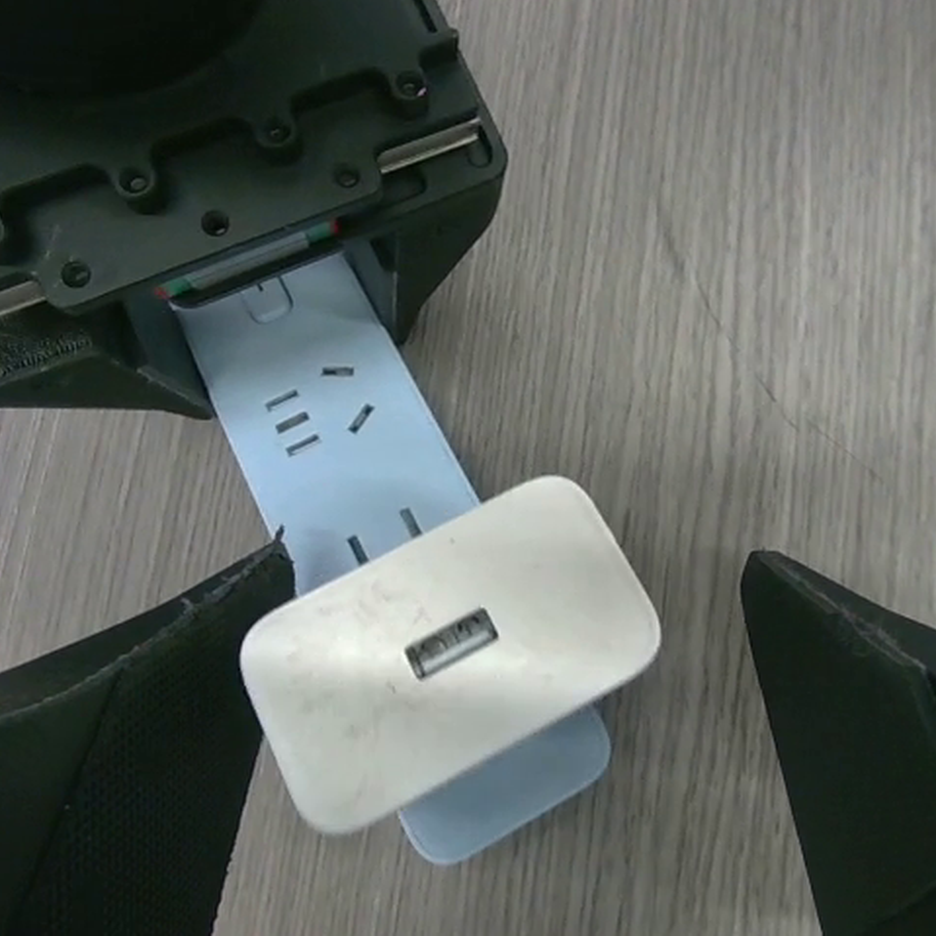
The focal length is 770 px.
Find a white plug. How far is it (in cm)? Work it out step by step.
Position in the image: (450, 671)
Opposite edges: (271, 744), (626, 560)
Size in pixels = √((626 − 271)² + (744 − 560)²) = 400 px
Physical size ≈ 4.9 cm
Distance = focal length × physical size ÷ size in pixels = 770 × 4.9 ÷ 400 = 9.4 cm
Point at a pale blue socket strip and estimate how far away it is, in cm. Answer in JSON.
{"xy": [323, 417], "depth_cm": 17.4}
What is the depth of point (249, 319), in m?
0.18
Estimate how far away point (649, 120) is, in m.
0.21
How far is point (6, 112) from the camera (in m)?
0.10
